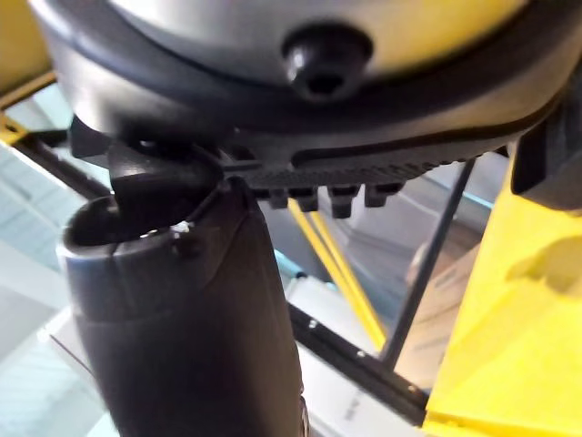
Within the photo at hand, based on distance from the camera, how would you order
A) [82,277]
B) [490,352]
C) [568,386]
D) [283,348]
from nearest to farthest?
[82,277] < [283,348] < [568,386] < [490,352]

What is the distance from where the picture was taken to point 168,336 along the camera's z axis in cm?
5.0

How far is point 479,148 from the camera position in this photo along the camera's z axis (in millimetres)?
67

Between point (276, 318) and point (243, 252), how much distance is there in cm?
2.3

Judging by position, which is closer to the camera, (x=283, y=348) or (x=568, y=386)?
(x=283, y=348)

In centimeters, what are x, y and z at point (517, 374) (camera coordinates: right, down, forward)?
(12.5, 8.6, 15.4)

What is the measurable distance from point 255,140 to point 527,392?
186mm

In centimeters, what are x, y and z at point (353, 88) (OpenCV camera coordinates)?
(1.1, -2.5, 5.2)

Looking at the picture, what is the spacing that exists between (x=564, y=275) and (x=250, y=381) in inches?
7.90

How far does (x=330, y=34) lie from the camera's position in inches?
1.72

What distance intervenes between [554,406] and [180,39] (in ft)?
0.644

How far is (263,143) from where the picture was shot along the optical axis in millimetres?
61

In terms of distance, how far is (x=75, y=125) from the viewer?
0.086 m

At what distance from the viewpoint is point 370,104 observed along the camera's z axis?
0.180ft

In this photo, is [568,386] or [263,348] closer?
[263,348]

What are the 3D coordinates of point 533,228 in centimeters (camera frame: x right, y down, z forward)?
(18.8, 0.5, 21.8)

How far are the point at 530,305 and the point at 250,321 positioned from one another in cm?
19.9

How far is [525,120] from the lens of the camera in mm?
64

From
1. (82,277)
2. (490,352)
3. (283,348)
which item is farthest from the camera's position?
(490,352)

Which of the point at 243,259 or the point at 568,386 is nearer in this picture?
the point at 243,259

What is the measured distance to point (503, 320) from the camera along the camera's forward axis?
0.623 feet

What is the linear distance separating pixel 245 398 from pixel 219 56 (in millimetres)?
69

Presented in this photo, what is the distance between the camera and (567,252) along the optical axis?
6.74 inches
